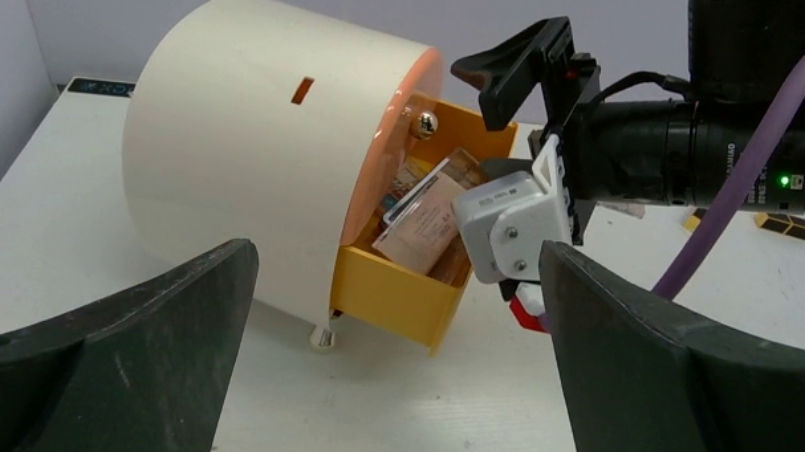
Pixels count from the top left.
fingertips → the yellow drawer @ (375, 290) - 8.2 inches
